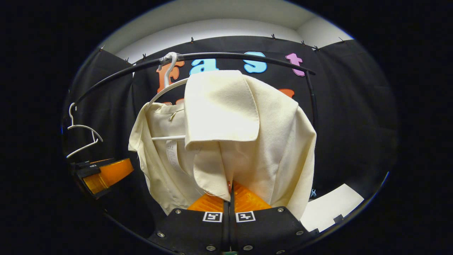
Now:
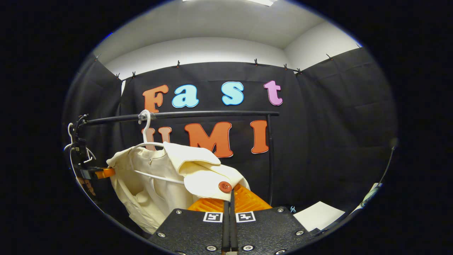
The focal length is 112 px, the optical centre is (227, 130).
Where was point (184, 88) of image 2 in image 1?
[202, 60]
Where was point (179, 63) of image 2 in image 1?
[193, 39]
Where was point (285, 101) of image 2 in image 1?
[308, 74]
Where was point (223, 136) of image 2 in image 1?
hidden
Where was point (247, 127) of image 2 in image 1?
hidden
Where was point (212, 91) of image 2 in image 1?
[232, 60]
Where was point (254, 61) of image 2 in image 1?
[272, 36]
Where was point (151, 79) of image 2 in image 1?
hidden
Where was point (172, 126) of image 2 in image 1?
hidden
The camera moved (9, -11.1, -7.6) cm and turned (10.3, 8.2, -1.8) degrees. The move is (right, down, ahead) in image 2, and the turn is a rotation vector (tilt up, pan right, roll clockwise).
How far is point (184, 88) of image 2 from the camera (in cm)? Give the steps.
Same point in image 1: (202, 60)
Lens distortion: too large to triangulate
Depth ~ 96.9 cm
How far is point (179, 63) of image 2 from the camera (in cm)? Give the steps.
Same point in image 1: (193, 39)
Lens distortion: too large to triangulate
Depth ~ 99.2 cm
